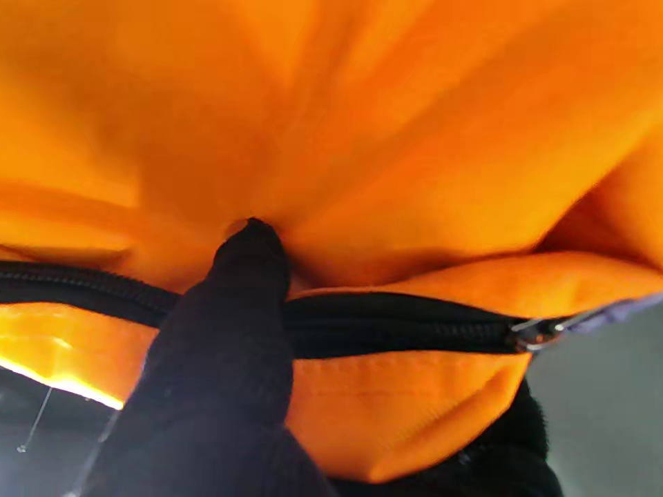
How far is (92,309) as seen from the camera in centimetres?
10.3

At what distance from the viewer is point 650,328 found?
45.8 cm

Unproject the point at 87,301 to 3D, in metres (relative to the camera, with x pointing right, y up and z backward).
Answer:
(-0.069, -0.015, -0.103)

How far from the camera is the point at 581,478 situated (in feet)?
1.403

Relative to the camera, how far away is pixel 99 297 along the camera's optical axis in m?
0.103

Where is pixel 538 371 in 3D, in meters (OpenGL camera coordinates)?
(0.272, -0.162, -0.498)

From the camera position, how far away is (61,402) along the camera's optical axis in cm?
273.0

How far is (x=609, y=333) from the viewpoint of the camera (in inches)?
18.76

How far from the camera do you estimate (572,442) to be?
44.6 cm

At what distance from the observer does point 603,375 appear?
0.460m

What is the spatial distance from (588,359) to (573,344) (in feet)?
0.077

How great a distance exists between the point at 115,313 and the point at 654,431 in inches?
21.65
